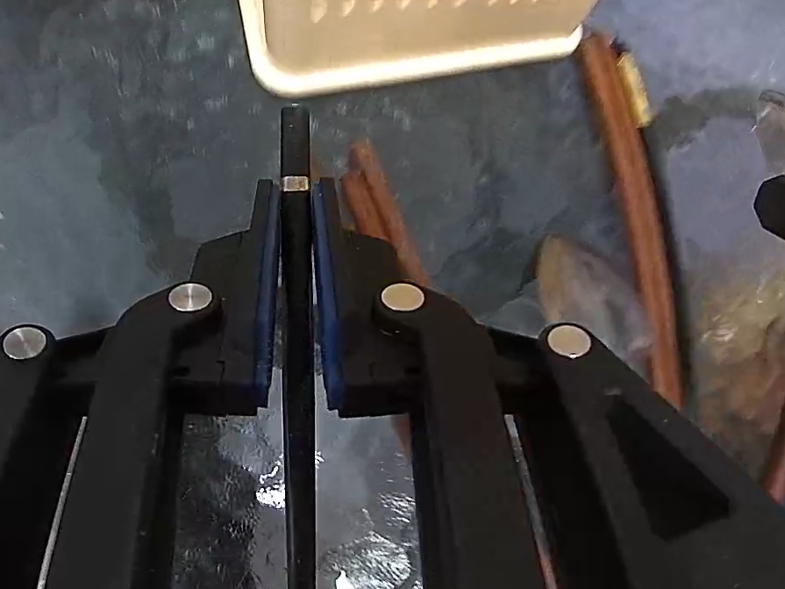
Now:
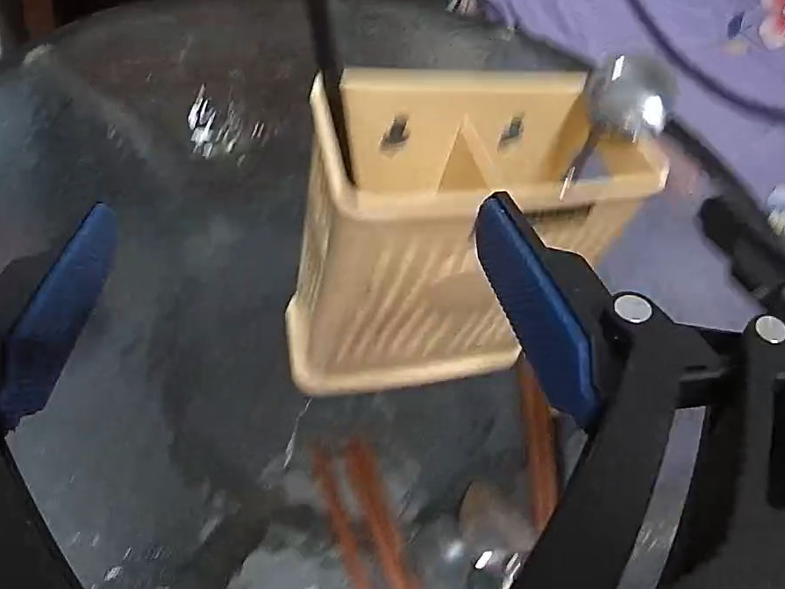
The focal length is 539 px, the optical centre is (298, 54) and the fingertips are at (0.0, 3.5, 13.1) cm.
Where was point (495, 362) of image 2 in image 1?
[551, 49]
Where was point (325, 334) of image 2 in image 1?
out of view
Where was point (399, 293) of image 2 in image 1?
out of view
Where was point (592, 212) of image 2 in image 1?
out of view
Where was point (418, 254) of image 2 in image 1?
out of view
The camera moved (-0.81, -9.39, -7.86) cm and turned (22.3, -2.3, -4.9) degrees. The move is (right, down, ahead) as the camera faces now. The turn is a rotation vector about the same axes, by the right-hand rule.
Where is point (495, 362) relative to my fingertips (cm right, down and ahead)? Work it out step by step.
Match in image 1: (551, 49)
Lens distortion: too large to triangulate
Estimated depth ≈ 25.7 cm
Right of the camera ≈ 11.3 cm
Down from the camera ≈ 17.6 cm
From the fingertips = (right, down, depth) − fingertips = (11.3, 17.6, 25.7) − (0.0, 3.5, 13.1) = (11.3, 14.1, 12.6) cm
Would the fingertips close on that exact spot? no
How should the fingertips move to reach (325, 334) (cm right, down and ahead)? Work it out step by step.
Match in image 1: out of view, so can't triangulate
Estimated depth ≈ 20.9 cm
Right of the camera ≈ 1.2 cm
Down from the camera ≈ 12.0 cm
From the fingertips = (right, down, depth) − fingertips = (1.2, 12.0, 20.9) − (0.0, 3.5, 13.1) = (1.2, 8.5, 7.8) cm
Would the fingertips close on that exact spot? no
